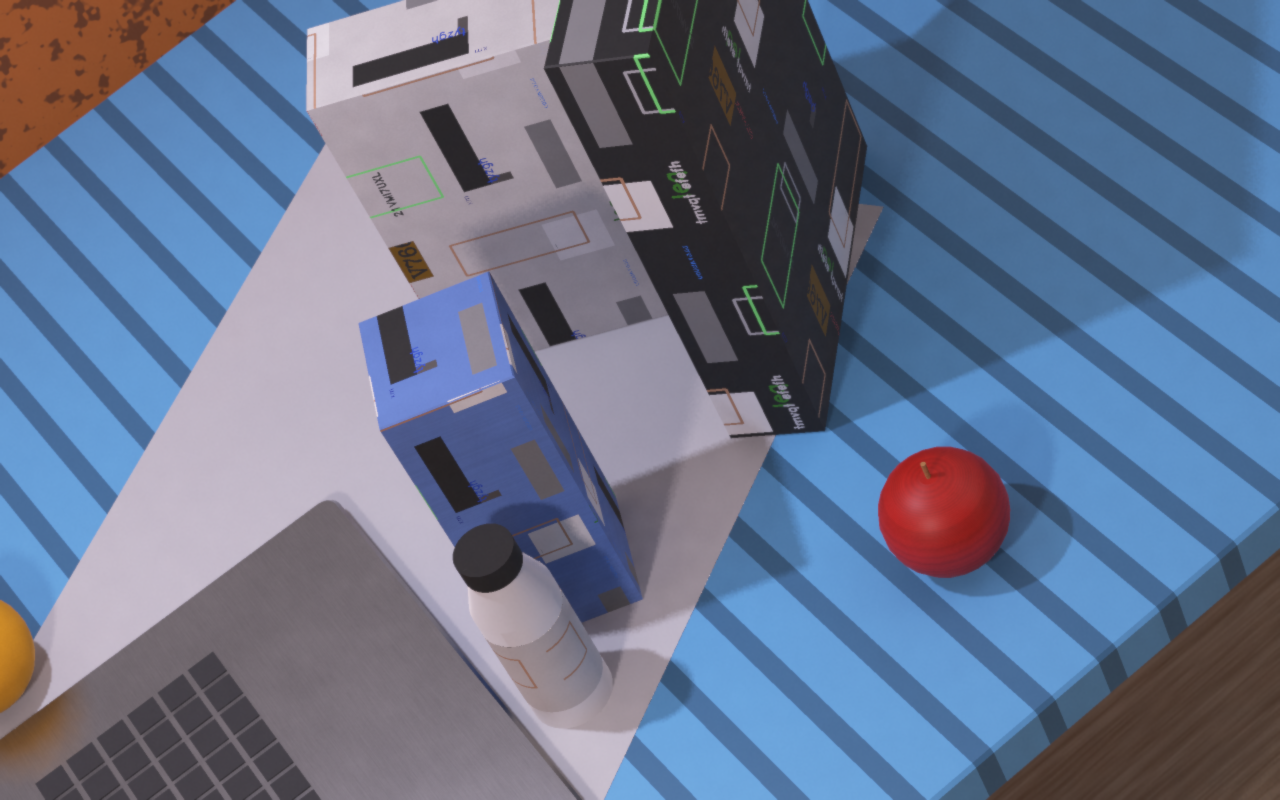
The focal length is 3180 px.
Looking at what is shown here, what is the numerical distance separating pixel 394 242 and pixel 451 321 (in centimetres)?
16.7

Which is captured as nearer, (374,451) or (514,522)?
(514,522)

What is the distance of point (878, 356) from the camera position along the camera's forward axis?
63.70 inches

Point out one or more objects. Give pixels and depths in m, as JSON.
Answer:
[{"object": "box", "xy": [475, 161], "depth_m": 1.587}]

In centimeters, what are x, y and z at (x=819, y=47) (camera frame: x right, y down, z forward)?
(9.3, -18.2, 163.9)

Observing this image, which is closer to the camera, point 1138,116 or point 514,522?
point 514,522

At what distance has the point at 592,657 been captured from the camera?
59.91 inches

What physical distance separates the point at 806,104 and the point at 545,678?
1.074 feet

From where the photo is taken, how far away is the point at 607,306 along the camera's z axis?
167.4 centimetres

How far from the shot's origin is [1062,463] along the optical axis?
1.54 metres

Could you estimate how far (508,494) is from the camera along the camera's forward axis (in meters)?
1.49

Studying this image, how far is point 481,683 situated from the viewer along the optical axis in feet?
5.11

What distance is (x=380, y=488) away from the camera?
1.67 metres

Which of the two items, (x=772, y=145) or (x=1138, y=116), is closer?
(x=772, y=145)

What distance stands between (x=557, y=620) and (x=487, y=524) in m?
0.06

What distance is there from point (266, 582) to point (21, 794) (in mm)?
163

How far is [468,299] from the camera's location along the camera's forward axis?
1.48 m

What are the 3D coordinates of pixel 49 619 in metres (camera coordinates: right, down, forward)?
(-0.315, 0.117, 1.694)
